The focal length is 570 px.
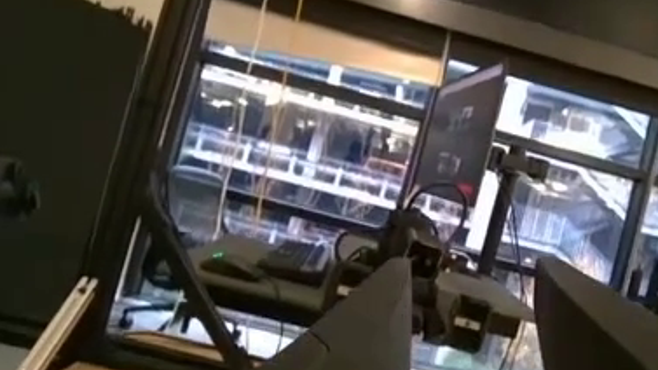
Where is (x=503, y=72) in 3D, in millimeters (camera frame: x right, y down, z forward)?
(391, -252, 1217)

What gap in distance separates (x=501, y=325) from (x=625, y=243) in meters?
3.404

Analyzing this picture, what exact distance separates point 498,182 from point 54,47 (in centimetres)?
259.5

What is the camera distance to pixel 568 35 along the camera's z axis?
12.653 ft

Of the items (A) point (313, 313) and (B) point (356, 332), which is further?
(A) point (313, 313)

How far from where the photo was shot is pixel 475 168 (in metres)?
1.247

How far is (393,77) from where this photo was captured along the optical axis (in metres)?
4.074

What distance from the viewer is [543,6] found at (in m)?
3.883

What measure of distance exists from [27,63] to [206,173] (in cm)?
131.9

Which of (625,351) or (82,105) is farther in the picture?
(82,105)

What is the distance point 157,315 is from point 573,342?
0.902 metres

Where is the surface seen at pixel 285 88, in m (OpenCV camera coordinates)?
(-0.291, -0.694, 4.150)

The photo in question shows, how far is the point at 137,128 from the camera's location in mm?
786

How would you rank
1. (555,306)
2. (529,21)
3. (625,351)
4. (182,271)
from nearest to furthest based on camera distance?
(625,351) → (555,306) → (182,271) → (529,21)

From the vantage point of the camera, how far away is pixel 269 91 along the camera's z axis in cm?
416.7

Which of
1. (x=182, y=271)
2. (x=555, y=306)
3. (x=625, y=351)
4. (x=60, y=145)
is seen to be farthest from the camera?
(x=60, y=145)

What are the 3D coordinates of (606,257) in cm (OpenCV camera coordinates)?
(211.2, 55.5, 402.7)

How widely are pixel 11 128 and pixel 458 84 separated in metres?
2.574

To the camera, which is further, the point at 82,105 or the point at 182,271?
the point at 82,105

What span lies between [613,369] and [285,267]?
1269 millimetres

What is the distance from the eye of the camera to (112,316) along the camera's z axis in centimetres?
82.8

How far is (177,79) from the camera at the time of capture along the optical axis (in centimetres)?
79.1

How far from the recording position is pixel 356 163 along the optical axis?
4.102 meters
